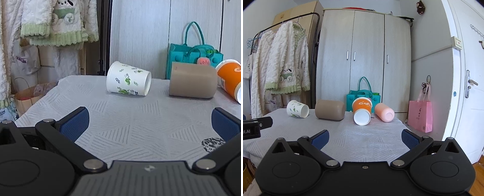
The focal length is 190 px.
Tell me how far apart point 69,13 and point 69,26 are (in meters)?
0.057

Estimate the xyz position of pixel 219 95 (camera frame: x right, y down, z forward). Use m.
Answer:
(0.236, 0.001, 0.415)

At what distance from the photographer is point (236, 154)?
0.209 ft

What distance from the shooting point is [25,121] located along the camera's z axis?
273 millimetres

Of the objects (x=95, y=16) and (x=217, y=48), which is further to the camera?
(x=217, y=48)

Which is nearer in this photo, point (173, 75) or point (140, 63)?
point (173, 75)

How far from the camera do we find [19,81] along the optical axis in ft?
4.218

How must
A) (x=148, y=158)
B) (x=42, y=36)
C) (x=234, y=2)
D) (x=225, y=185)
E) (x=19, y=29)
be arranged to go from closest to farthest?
1. (x=225, y=185)
2. (x=148, y=158)
3. (x=42, y=36)
4. (x=19, y=29)
5. (x=234, y=2)

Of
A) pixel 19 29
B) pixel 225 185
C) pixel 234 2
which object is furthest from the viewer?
pixel 234 2

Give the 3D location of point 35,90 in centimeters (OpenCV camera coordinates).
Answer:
(-52.4, -2.8, 108.9)

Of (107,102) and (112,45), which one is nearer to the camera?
(107,102)

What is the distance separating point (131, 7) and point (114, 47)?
251 millimetres

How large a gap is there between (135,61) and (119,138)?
0.888m

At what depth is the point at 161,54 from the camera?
1081mm

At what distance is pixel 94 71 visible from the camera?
52.84 inches

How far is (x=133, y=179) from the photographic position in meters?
0.057

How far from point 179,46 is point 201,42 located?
0.172 m

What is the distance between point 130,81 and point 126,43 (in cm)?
73.9

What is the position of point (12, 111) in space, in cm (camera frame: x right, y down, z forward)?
(-57.9, 9.6, 91.0)

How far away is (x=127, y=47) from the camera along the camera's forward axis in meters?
1.073

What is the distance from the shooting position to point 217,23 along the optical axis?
1002 mm

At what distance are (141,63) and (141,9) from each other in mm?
318

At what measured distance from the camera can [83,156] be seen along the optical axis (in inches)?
2.86
